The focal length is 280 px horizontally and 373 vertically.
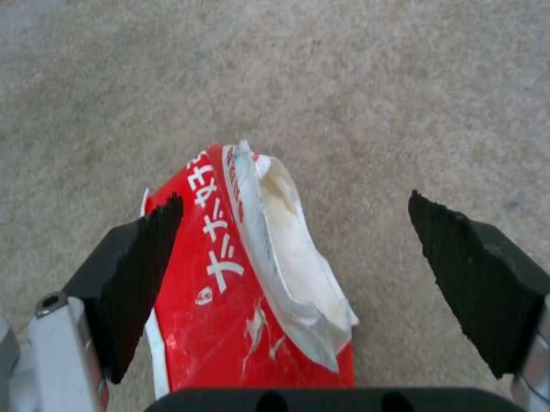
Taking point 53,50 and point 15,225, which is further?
point 53,50

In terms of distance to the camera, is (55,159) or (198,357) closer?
(198,357)

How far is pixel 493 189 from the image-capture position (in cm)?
17.9

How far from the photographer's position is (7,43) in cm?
34.0

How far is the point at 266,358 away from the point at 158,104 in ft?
0.676

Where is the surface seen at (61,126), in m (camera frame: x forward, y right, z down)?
(0.260, -0.203, -0.055)

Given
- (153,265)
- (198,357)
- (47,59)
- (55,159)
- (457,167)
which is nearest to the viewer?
(153,265)

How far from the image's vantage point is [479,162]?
0.189m

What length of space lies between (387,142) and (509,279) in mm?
142

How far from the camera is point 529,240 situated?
0.162m

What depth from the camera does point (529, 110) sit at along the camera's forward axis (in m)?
0.203

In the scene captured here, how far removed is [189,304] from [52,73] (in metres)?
0.289

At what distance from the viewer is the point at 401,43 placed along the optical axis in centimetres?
25.4

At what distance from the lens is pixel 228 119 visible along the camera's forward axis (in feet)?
0.774

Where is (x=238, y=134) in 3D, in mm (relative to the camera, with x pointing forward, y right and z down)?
(227, -32, -43)

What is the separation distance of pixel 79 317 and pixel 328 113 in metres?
0.198

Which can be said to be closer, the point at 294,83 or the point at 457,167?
the point at 457,167

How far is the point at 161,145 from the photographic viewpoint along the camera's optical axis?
0.232 metres

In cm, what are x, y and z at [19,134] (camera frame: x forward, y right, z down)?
(26.2, -24.3, -5.0)

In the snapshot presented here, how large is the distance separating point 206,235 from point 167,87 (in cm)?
15.5

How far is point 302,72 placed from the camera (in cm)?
25.3

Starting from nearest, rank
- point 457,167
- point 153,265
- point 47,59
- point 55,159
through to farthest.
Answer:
point 153,265, point 457,167, point 55,159, point 47,59

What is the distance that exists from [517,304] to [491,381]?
0.283ft
